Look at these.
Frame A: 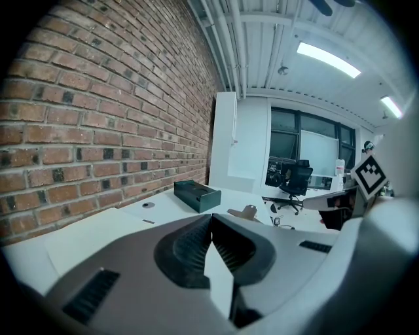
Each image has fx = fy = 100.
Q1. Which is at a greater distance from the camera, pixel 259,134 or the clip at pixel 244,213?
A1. pixel 259,134

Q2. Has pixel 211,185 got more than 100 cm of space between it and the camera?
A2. Yes.

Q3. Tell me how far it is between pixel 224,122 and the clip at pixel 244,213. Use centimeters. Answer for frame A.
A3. Estimated: 117.3 cm.

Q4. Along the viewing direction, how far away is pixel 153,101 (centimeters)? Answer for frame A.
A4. I'd estimate 43.1 cm.

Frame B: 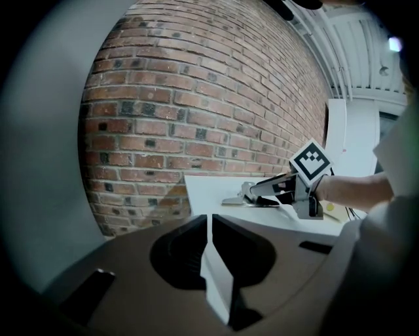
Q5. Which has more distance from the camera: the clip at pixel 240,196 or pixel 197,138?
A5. The farther one is pixel 197,138.

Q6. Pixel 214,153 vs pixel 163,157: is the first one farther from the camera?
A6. Yes.

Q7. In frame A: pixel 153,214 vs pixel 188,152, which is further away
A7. The farther one is pixel 188,152.

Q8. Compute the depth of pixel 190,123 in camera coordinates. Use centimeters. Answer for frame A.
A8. The depth is 83.1 cm.

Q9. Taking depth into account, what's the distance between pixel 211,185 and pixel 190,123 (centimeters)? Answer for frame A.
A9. Just about 85.5 cm.

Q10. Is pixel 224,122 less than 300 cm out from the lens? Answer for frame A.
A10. Yes.

